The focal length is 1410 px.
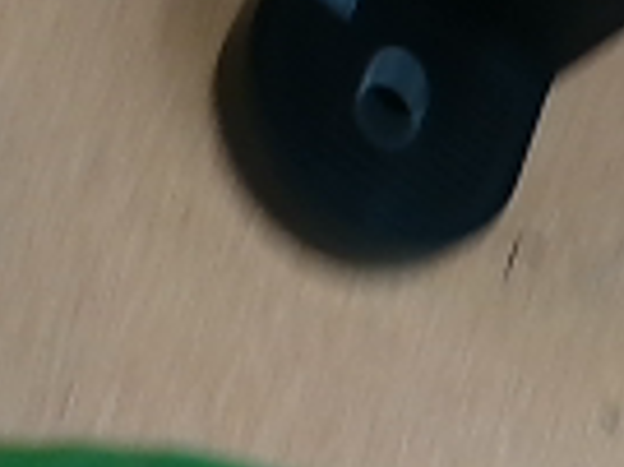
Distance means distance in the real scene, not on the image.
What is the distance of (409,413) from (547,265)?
0.10 meters

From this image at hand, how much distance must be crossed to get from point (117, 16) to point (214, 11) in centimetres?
3.9

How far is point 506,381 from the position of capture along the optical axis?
1.767 ft

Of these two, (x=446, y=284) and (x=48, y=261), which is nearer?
(x=48, y=261)

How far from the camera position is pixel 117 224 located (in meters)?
0.48

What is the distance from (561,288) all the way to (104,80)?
201 mm

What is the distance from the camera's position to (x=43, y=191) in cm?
47.0

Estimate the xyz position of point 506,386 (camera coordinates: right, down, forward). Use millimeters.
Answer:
(74, 59, 538)

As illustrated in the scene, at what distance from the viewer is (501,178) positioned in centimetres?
52.8

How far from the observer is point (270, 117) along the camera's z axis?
19.17 inches

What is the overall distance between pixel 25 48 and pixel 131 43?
0.04m

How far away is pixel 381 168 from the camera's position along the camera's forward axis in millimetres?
503

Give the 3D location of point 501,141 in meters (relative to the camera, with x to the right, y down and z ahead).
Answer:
(0.072, -0.035, 0.534)

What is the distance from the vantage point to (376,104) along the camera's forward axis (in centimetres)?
51.1

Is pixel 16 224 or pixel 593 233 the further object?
pixel 593 233

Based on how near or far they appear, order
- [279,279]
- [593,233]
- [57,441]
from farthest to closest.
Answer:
[593,233]
[279,279]
[57,441]

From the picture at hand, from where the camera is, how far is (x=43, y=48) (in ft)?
1.59

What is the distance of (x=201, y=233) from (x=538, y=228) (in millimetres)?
151

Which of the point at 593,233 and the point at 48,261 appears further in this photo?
the point at 593,233

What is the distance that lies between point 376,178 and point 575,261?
0.12 meters

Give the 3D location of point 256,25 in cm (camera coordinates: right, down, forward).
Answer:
(-1.9, -7.3, 49.9)

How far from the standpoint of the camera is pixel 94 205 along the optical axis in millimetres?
477

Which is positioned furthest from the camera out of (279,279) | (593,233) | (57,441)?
(593,233)
